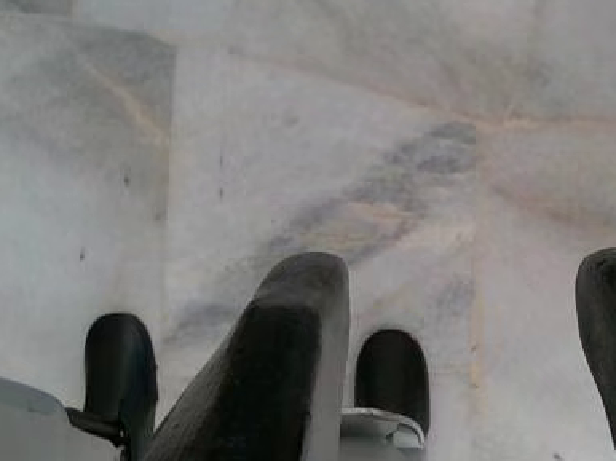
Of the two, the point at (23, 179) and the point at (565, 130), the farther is the point at (23, 179).
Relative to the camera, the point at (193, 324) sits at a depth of 658mm.
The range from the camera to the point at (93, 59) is 705mm.
